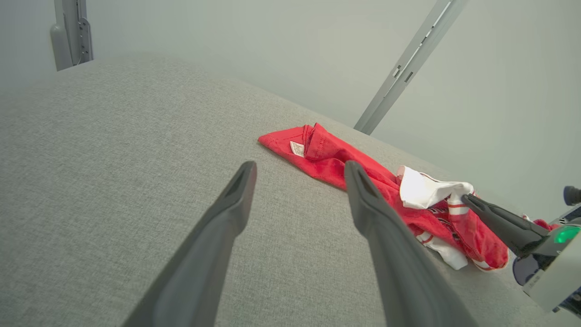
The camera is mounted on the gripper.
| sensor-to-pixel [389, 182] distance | 11.6 inches. |
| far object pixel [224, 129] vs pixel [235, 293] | Pixel [224, 129]. |
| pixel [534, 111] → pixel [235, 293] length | 42.4 inches. |
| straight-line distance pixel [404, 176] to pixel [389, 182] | 1.1 inches. |
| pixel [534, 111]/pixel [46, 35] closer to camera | Pixel [46, 35]. |
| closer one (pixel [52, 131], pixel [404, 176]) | Pixel [52, 131]. |
